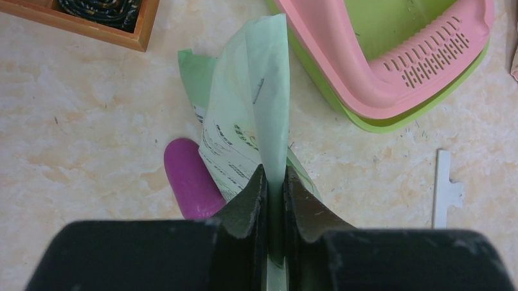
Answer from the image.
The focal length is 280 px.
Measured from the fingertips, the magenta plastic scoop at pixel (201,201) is 8.6 inches away.
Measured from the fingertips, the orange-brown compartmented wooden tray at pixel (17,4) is 12.9 inches away.
